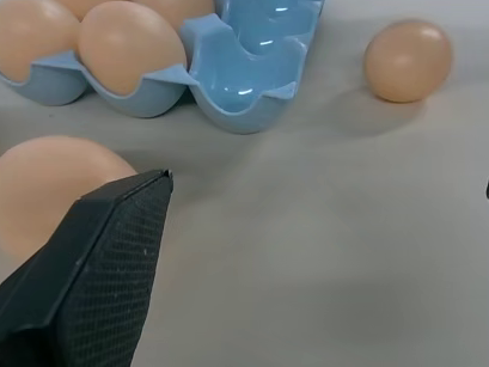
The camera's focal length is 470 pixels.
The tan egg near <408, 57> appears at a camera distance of 21 cm.
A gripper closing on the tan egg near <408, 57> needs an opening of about 4 cm.
